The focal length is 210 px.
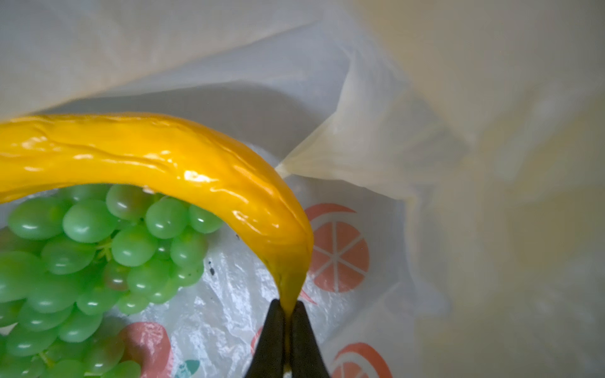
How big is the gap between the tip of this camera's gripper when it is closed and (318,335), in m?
0.074

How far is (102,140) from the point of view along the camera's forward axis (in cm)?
6.8

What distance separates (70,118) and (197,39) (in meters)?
0.111

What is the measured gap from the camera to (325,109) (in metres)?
0.154

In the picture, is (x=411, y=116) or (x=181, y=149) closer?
(x=181, y=149)

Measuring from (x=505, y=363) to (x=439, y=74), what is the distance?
0.681 feet

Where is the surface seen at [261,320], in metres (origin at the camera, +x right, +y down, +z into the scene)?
(-0.019, 0.085, 0.145)

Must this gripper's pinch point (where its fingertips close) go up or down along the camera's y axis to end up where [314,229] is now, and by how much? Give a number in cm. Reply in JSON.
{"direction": "up", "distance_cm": 2.3}

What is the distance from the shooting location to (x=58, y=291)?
0.103 m

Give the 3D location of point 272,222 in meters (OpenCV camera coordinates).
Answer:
(-0.006, 0.011, 0.074)

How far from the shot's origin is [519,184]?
0.162m

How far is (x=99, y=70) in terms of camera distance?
0.473 feet

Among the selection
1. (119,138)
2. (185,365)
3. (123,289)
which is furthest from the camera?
(185,365)

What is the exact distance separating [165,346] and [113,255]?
0.074 meters

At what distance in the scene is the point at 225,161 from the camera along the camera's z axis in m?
0.071

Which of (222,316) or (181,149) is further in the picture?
(222,316)

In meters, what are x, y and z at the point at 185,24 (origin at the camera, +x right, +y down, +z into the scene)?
(-0.073, -0.109, 0.149)

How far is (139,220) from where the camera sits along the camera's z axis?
0.115m

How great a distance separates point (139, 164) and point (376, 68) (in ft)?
0.537

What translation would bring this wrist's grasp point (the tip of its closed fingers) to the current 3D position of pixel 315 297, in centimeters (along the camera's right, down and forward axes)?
(1.9, 2.1, 5.4)

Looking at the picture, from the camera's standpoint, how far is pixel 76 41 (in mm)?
144

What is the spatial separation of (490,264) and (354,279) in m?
0.105

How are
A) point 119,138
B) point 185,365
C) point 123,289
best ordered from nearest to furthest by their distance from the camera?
point 119,138 → point 123,289 → point 185,365

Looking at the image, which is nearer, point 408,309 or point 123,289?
point 123,289

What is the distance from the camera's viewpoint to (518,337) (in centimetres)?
15.8

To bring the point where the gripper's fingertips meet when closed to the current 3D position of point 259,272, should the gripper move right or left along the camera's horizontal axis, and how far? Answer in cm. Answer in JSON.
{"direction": "left", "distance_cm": 1.9}

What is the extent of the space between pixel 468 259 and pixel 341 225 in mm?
100
